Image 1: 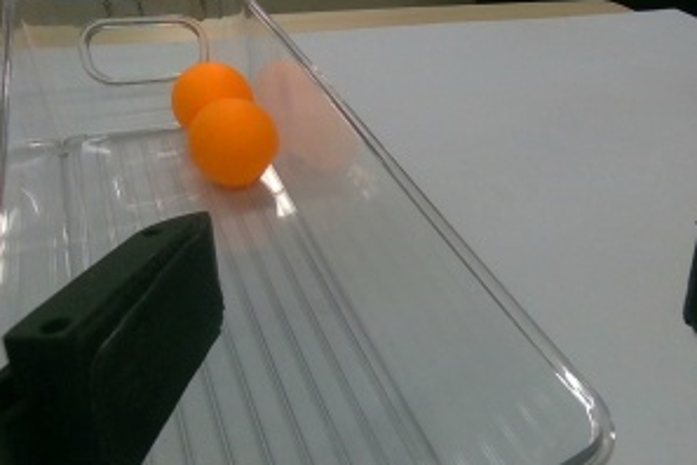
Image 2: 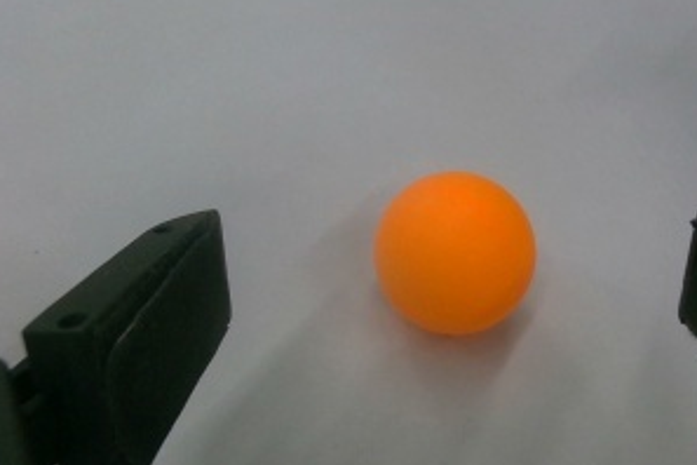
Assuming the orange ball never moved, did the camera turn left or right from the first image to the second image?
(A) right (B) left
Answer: B
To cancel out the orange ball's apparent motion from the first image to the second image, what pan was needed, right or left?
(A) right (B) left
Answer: A
